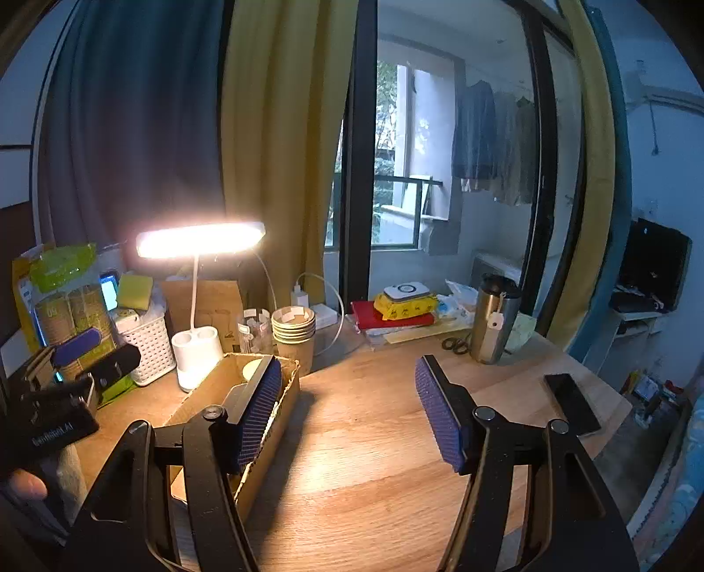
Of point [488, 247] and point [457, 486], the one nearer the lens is point [457, 486].
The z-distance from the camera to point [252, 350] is 44 cm.
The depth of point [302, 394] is 42 cm.
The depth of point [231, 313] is 47 cm.
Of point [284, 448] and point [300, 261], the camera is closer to point [284, 448].
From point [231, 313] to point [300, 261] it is 21 cm.
